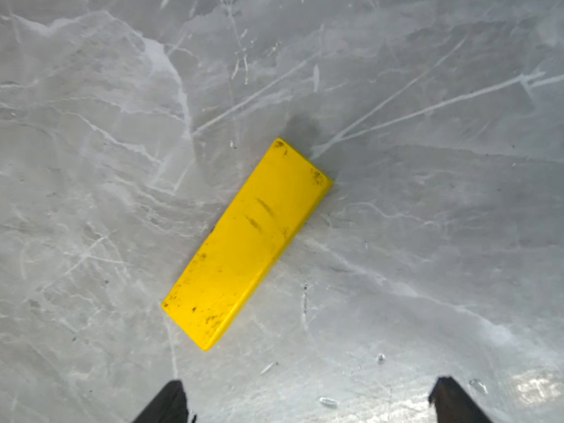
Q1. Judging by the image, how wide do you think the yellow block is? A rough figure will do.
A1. 0.03 meters

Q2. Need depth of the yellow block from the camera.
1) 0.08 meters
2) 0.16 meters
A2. 2

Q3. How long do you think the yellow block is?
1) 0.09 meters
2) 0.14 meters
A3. 1

